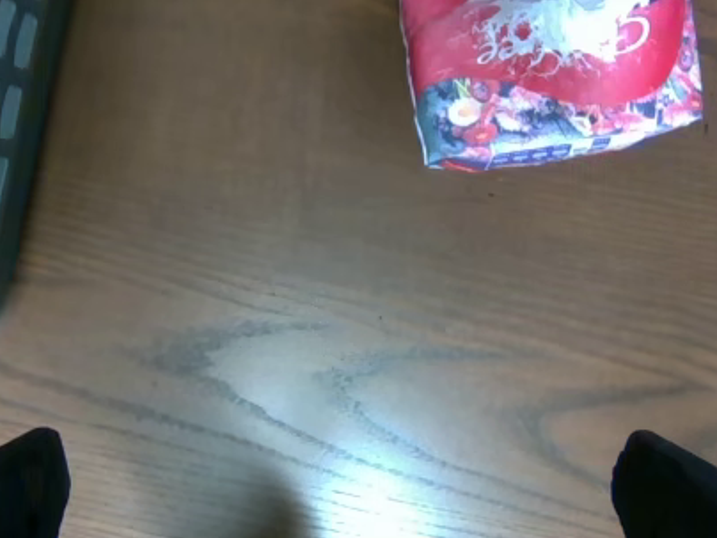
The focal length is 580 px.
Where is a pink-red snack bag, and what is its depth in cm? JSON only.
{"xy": [551, 22], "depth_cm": 26.1}
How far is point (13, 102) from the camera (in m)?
0.289
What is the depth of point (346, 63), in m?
0.330
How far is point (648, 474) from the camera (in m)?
0.086
